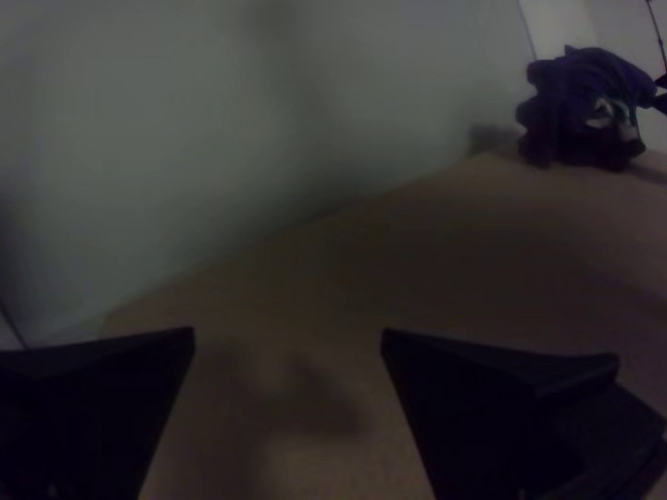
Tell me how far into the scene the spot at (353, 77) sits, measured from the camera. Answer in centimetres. 66.1
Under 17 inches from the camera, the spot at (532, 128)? no
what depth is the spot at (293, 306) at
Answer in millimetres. 337
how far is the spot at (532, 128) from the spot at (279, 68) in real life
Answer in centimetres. 55.6
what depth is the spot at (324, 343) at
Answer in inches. 10.8
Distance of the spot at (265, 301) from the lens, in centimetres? 36.0
